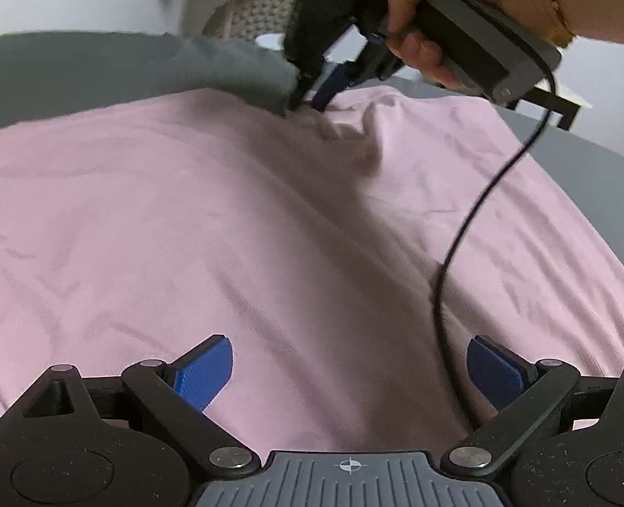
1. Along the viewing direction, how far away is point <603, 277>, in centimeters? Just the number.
27.7
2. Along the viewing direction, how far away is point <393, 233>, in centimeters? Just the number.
25.6
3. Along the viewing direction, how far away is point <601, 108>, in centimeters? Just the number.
155.1
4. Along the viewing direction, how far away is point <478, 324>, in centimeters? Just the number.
21.4
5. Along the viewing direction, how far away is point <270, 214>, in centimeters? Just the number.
24.3
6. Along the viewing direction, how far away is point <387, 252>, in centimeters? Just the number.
23.9
